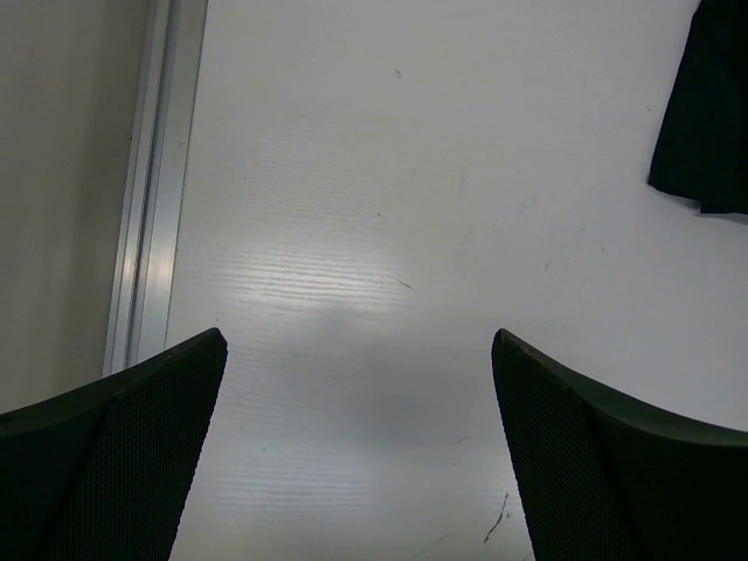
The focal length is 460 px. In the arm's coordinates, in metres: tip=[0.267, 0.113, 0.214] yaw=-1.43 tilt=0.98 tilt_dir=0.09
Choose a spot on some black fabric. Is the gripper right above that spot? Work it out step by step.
Black fabric: pixel (699, 163)
Spot straight below the gripper: (347, 332)
Offset right in the picture ≈ 0.285 m
Offset up in the picture ≈ 0.140 m
Picture right, in the arm's axes = (cos(yaw), sin(yaw)) = (cos(-1.43), sin(-1.43)) = (0.140, -0.990)
Picture up, in the arm's axes = (-sin(yaw), cos(yaw)) = (0.990, 0.140)
Move = offset right × picture right + offset up × picture up = 0.285 × (0.140, -0.990) + 0.140 × (0.990, 0.140) = (0.178, -0.263) m
Goal = tip + move = (0.267, 0.113) + (0.178, -0.263) = (0.445, -0.150) m
Distance to move = √(0.178² + (-0.263)²) = 0.318 m
Lined up (within 0.02 m)? 0.318 ≥ 0.02, so no
